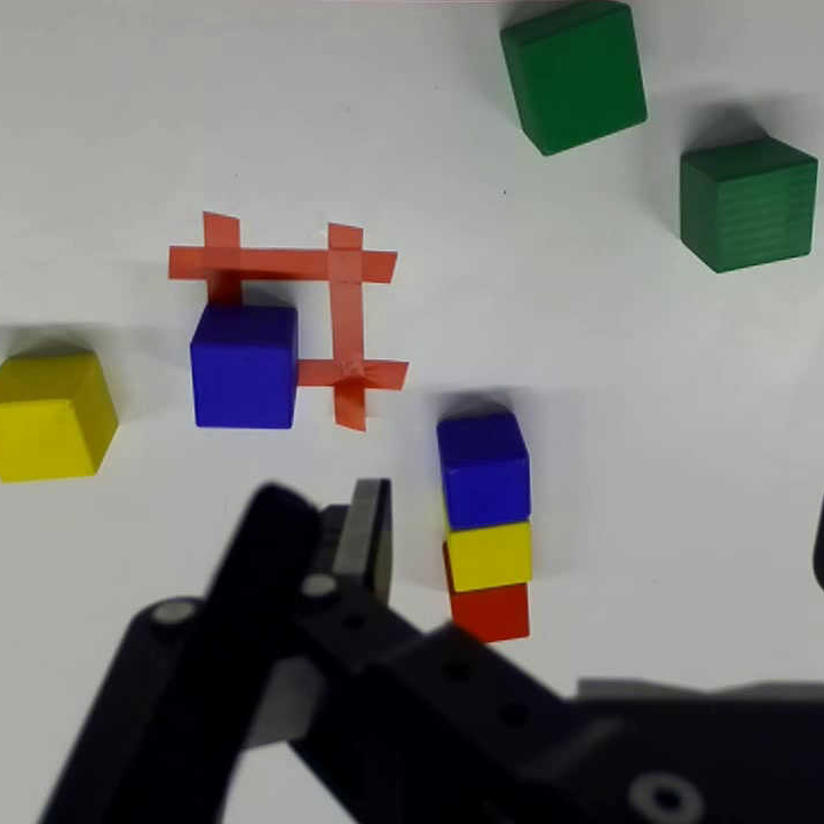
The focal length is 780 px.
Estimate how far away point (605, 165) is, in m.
0.411
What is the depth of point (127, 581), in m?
0.522
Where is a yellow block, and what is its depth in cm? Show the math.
Position in the image: (45, 419)
Edge pixels: (38, 357), (49, 479)
Size in pixels = sqrt((49 - 38)^2 + (479 - 357)^2) = 122 px
Physical size ≈ 6.6 cm
Depth = focal length * physical size / size in pixels = 780 * 6.6 / 122 = 42.2 cm
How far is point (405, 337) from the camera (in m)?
0.450
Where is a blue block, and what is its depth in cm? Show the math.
Position in the image: (244, 345)
Edge pixels: (241, 428), (244, 305)
Size in pixels = sqrt((244 - 241)^2 + (428 - 305)^2) = 123 px
Physical size ≈ 6.6 cm
Depth = focal length * physical size / size in pixels = 780 * 6.6 / 123 = 41.9 cm
